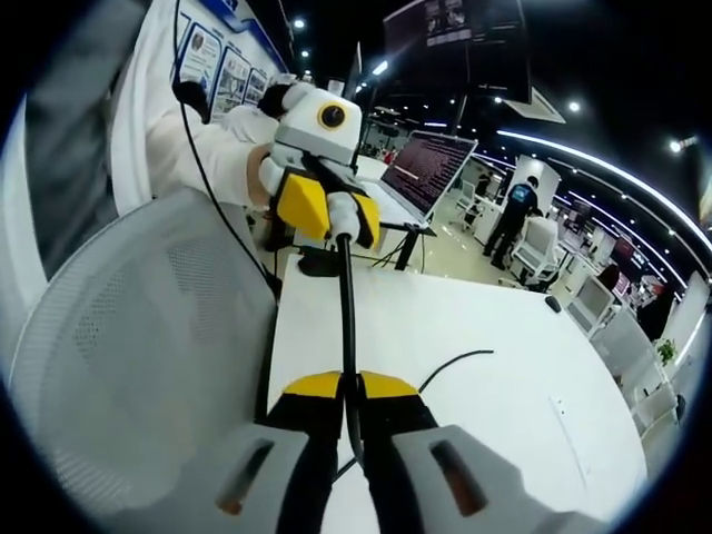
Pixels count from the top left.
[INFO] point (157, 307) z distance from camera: 15 cm
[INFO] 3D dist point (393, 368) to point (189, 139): 43 cm
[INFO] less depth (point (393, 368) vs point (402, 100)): point (393, 368)
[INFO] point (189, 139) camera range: 18 cm
